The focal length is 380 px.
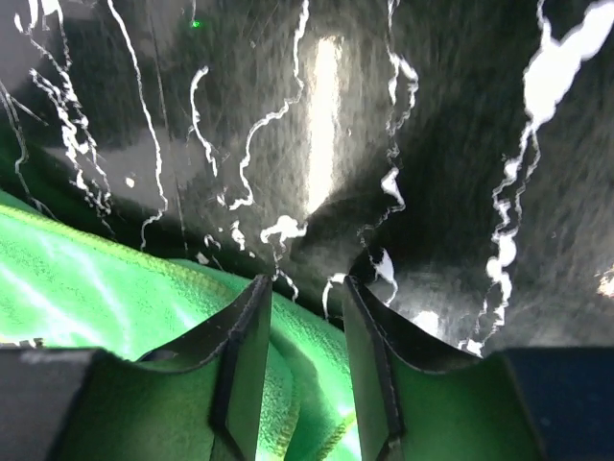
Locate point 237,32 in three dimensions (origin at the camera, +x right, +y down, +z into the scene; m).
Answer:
(-0.023, -0.064, 0.118)

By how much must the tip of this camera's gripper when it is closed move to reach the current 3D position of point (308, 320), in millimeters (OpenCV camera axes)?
(1, 18, 15)

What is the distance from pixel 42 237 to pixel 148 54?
107 millimetres

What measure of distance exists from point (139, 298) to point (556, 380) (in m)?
0.177

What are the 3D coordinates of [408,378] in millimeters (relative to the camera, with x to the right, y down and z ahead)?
(15, 22, 56)

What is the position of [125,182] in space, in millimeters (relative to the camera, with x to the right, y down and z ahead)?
(-88, -24, 177)

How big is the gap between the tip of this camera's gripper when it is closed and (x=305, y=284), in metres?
0.013

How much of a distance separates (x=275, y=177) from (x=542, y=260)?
93mm

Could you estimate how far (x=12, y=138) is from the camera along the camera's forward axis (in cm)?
19.6

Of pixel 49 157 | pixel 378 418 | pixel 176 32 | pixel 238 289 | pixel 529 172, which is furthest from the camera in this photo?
pixel 49 157

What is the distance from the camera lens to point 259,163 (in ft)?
0.459

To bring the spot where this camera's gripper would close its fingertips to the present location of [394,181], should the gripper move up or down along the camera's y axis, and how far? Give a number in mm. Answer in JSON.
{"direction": "up", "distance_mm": 37}

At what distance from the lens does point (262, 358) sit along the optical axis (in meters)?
0.120

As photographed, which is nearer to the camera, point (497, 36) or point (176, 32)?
point (497, 36)

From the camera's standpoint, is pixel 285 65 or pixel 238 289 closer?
pixel 285 65

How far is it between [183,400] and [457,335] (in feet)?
0.388

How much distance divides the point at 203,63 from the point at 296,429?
0.543 feet

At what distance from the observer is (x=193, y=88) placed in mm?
135

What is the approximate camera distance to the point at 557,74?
0.297ft

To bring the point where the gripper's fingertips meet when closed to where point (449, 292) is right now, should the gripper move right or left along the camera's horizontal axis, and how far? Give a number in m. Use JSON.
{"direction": "right", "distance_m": 0.051}

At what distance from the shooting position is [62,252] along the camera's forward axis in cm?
18.0

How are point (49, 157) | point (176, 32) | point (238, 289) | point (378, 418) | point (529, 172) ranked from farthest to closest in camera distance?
point (49, 157) > point (238, 289) > point (176, 32) > point (529, 172) > point (378, 418)

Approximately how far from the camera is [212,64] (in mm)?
127

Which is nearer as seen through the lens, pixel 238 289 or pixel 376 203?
pixel 376 203

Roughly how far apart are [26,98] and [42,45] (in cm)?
3.5

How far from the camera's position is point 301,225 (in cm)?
14.7

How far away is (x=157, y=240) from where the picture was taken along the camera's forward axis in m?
0.189
